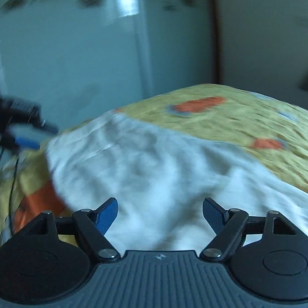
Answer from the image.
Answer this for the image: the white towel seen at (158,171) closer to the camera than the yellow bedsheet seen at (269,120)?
yes
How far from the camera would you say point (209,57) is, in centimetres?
approx. 133.9 centimetres
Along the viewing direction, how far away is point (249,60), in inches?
approx. 46.4 inches
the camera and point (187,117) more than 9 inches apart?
yes
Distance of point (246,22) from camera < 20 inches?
no
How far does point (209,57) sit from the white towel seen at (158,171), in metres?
approx. 1.460 metres
